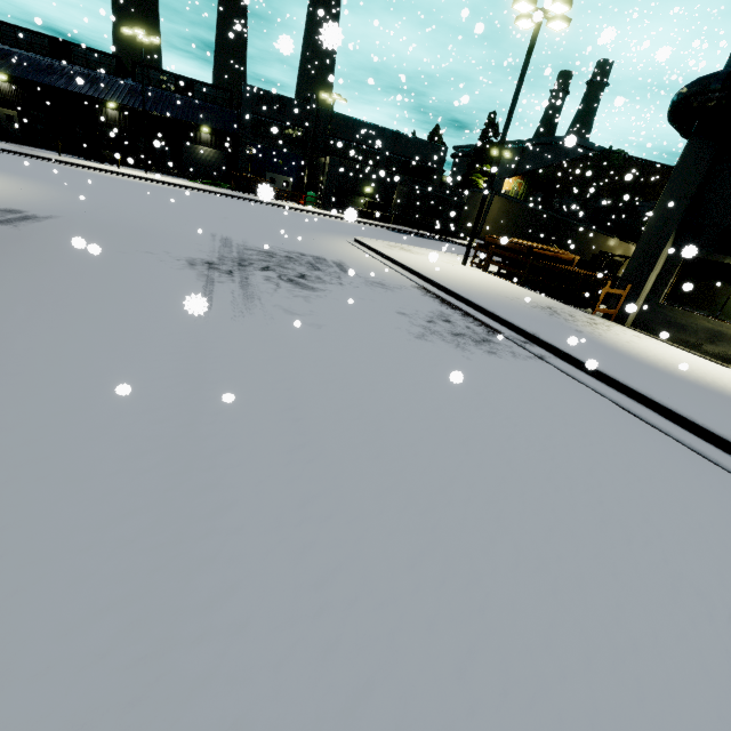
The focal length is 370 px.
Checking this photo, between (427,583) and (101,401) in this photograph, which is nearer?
(427,583)

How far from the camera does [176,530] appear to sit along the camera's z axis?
2412 millimetres

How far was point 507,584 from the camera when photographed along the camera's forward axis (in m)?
2.55

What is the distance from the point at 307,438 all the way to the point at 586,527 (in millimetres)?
2646

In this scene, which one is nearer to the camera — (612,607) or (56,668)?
(56,668)

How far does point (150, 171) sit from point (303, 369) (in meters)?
46.2

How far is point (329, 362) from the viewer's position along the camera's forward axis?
207 inches

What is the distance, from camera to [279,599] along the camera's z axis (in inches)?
84.6

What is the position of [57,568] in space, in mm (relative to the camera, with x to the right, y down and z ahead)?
(-1734, 1142, 2059)

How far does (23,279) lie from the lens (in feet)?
18.9

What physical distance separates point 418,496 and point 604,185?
1517 inches

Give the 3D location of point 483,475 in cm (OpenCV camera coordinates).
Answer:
(117, 109, 361)

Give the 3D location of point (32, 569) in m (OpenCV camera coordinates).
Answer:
(-1.85, 1.13, 2.03)

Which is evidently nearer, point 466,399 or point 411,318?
point 466,399

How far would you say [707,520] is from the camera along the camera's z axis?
12.1 ft

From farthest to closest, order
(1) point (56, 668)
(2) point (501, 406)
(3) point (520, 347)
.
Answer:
1. (3) point (520, 347)
2. (2) point (501, 406)
3. (1) point (56, 668)

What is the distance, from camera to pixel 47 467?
2.65m

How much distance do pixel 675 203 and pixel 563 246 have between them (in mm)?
15543

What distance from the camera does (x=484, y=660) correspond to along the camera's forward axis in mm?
2072

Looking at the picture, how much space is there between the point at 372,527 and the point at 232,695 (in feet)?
4.25

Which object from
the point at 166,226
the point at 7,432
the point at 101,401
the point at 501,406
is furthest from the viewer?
the point at 166,226

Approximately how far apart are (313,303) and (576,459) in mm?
5605

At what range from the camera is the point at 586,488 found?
3793 millimetres
